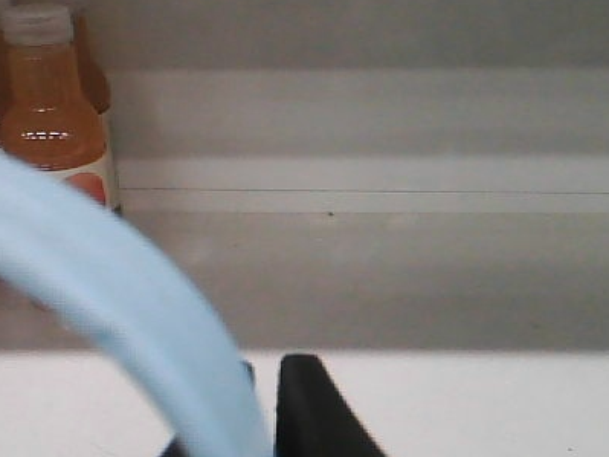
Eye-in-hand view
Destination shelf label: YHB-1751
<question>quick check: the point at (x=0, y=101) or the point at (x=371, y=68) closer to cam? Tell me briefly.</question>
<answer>The point at (x=0, y=101) is closest.</answer>
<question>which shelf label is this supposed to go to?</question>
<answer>YHB-1751</answer>
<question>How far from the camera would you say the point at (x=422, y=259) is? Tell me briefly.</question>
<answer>It's about 58.6 cm away.</answer>
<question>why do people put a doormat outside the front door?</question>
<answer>So people can wipe dirt off their shoes before coming in.</answer>
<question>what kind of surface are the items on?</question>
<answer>a pale shelf</answer>
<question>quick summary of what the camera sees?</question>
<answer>A mostly empty pale shelf with orange-brown bottles at the left, a blurry light blue curved object in front, and dark gripper tips at the bottom.</answer>
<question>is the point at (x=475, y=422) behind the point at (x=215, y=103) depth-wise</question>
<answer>No</answer>
